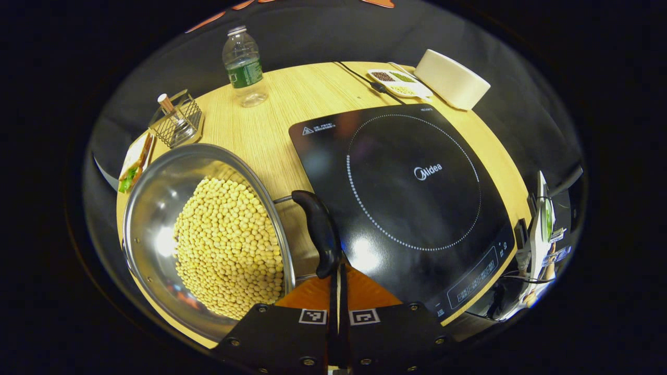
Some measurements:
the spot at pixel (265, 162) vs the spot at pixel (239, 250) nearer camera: spot at pixel (239, 250)
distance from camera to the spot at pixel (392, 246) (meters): 0.131
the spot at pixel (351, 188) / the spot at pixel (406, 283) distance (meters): 0.114
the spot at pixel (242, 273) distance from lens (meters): 0.142
